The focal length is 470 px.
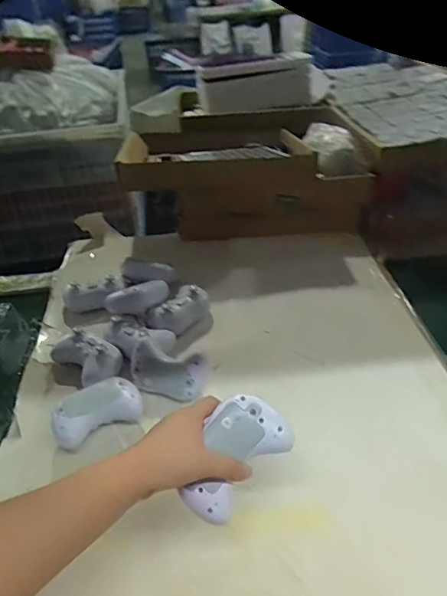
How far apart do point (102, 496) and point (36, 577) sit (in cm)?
6.1

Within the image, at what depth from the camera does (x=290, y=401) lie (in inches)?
25.73

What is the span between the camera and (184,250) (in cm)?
100.9

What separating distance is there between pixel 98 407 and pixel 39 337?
0.220 metres

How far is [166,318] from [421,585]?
0.480 meters

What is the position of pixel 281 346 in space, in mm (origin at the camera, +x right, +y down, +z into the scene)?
(99, 83, 810)

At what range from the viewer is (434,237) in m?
0.934

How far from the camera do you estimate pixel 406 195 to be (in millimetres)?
938

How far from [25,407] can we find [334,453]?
422mm

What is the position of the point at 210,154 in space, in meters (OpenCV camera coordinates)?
(-0.028, -0.321, 1.063)

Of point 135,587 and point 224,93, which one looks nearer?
point 135,587

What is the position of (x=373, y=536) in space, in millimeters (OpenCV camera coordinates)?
(160, 254, 505)

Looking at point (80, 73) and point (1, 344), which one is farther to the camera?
point (80, 73)

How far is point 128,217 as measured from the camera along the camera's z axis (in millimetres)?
1704

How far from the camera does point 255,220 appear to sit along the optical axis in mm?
972

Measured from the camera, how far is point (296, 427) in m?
0.621

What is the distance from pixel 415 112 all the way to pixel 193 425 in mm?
926

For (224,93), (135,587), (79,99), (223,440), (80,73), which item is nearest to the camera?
(223,440)

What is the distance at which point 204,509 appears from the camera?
15.95 inches

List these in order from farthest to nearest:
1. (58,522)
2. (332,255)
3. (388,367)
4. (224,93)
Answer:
(224,93)
(332,255)
(388,367)
(58,522)

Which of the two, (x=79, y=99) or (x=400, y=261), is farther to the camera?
(x=79, y=99)

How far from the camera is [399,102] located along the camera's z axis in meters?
1.126

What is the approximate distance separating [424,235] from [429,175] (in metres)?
0.116
